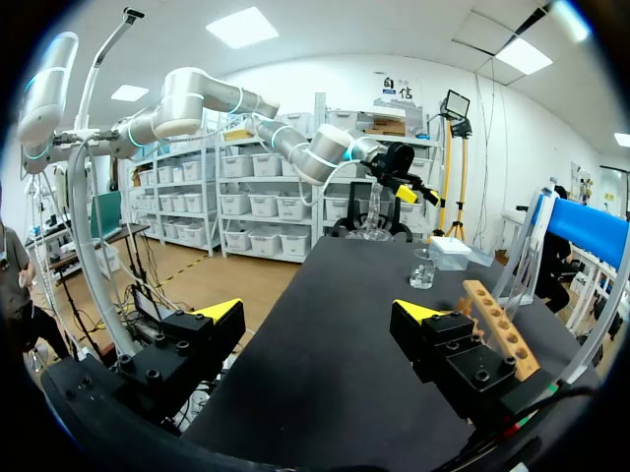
- nearer item, the spot at (365, 192) vs the spot at (392, 282): The spot at (392, 282).
- the spot at (193, 176) depth estimate: 2.20 meters.
- depth reading for the spot at (318, 96): 1.67 meters.
- the spot at (321, 315) or the spot at (208, 278) nearer camera: The spot at (321, 315).
- the spot at (220, 181) depth from viewpoint: 2.12 meters.
